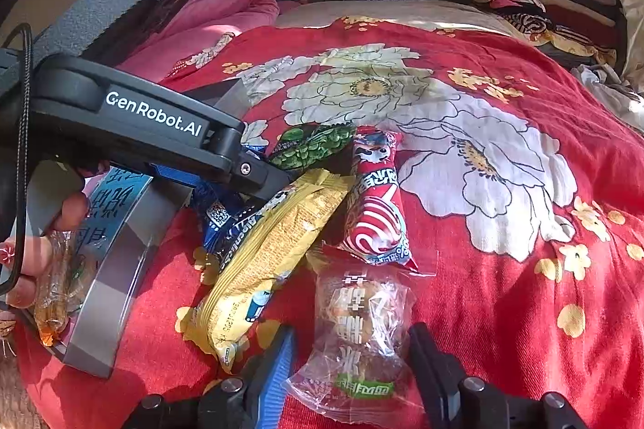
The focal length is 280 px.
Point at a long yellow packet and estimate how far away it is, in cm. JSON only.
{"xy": [269, 252], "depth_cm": 12.0}
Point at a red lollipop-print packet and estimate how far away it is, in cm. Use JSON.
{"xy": [381, 202], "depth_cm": 11.8}
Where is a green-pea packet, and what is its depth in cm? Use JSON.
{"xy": [310, 144], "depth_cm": 14.2}
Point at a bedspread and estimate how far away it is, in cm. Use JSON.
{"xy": [564, 326], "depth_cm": 10.3}
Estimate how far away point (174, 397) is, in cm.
10.8
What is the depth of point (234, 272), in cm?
11.4
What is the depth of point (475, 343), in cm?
11.1
